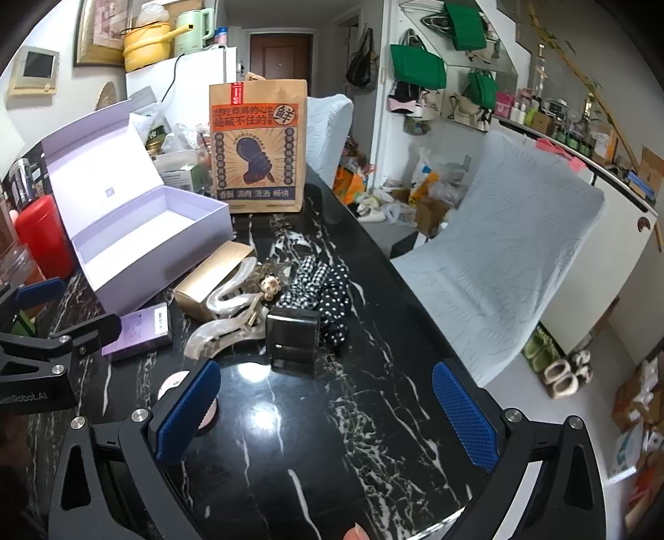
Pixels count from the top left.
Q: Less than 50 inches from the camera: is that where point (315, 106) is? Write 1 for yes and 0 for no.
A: 1
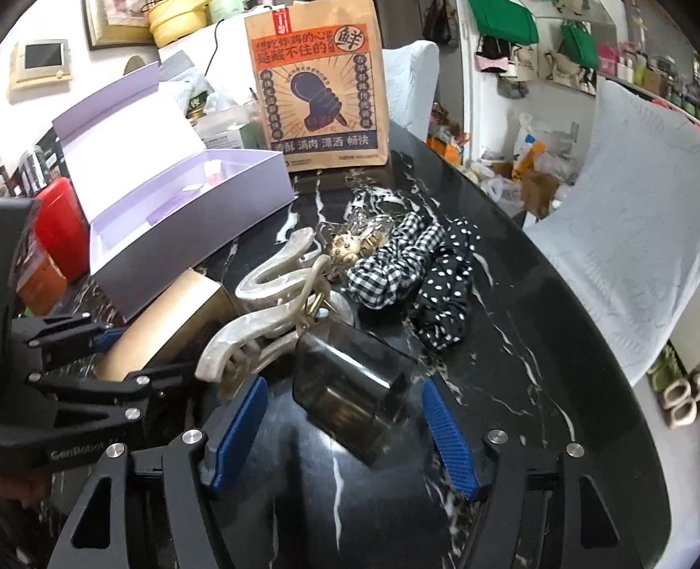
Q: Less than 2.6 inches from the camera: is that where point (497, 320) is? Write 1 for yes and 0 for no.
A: 0
